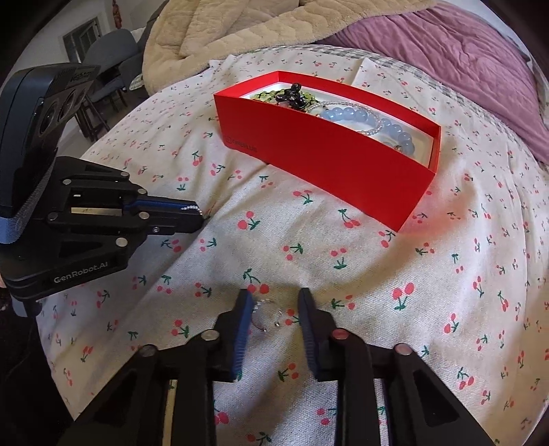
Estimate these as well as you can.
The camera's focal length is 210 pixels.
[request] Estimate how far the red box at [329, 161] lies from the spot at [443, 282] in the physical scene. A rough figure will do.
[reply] About 108mm apart.
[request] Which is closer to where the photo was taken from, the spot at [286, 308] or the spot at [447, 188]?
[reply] The spot at [286, 308] is nearer the lens.
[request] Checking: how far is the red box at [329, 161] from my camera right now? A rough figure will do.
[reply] It's roughly 129mm from the lens.
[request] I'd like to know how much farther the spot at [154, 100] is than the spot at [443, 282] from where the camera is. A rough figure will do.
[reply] Something like 257mm.
